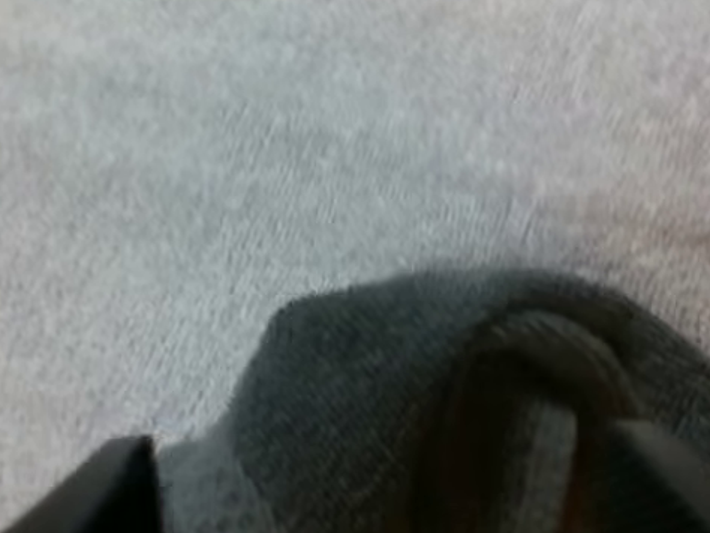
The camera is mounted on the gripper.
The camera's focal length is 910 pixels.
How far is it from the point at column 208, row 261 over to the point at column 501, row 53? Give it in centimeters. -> Close to 12.5 centimeters.
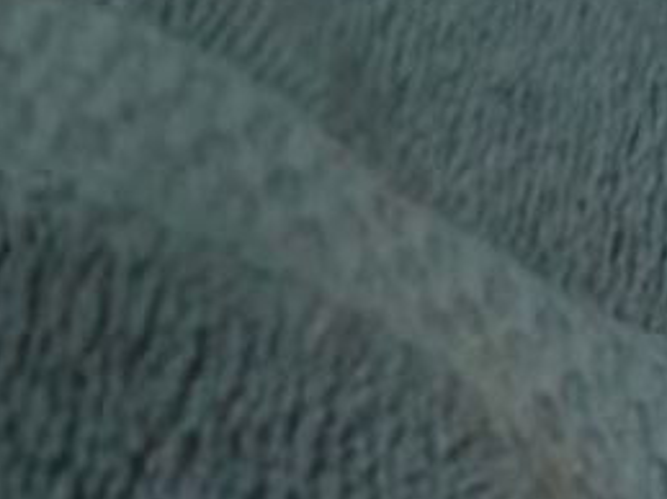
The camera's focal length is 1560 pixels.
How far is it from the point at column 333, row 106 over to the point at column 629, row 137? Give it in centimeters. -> Close to 2.5 centimeters.
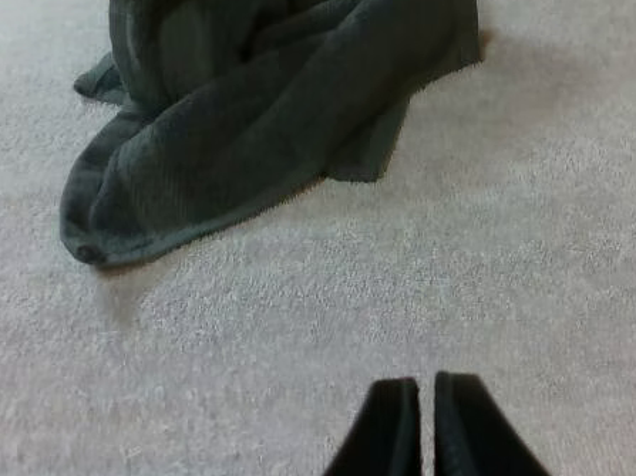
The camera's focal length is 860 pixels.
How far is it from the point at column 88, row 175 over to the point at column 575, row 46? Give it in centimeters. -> Close to 29.1 centimeters.
